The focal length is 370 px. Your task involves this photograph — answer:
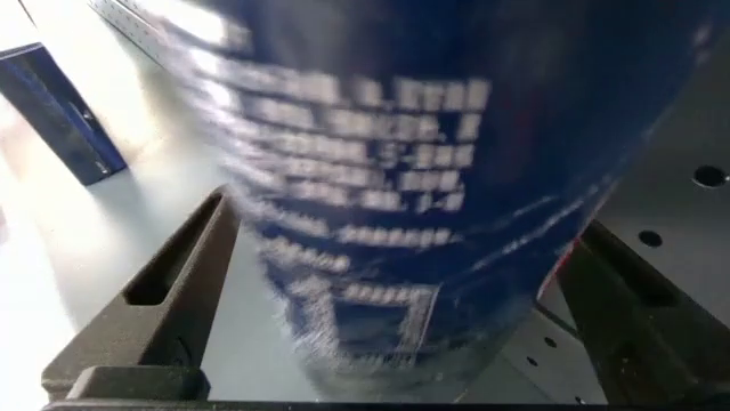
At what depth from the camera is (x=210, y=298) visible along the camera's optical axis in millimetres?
97

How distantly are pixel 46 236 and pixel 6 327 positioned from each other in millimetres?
76

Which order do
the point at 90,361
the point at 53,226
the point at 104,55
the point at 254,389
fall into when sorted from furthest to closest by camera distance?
the point at 104,55 → the point at 53,226 → the point at 254,389 → the point at 90,361

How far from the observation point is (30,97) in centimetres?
25.5

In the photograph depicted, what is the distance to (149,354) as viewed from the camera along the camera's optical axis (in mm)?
68

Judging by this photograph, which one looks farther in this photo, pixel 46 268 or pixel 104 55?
pixel 104 55

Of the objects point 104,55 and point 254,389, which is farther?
point 104,55

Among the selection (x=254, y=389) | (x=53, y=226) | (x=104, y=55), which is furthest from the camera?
(x=104, y=55)

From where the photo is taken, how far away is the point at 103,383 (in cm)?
6.1

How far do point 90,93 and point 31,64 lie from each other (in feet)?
0.630

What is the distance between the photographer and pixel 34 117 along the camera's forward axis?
10.38 inches

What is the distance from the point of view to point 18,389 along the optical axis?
21.5 centimetres

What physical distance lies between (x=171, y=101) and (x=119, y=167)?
0.329ft

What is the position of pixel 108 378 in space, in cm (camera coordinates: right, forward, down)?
(-4.3, 6.1, 2.9)

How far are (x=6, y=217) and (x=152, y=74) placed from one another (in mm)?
209

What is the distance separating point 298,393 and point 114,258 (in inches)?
6.95

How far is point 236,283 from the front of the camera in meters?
0.255

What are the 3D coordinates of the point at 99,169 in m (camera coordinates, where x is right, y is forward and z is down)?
(-0.230, 0.318, -0.031)

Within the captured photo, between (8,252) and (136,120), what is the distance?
160mm

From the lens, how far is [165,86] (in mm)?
412

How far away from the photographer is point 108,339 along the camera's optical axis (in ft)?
0.226

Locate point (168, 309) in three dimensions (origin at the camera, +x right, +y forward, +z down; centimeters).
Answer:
(-4.0, 7.5, 2.1)

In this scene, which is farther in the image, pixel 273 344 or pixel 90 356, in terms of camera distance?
pixel 273 344
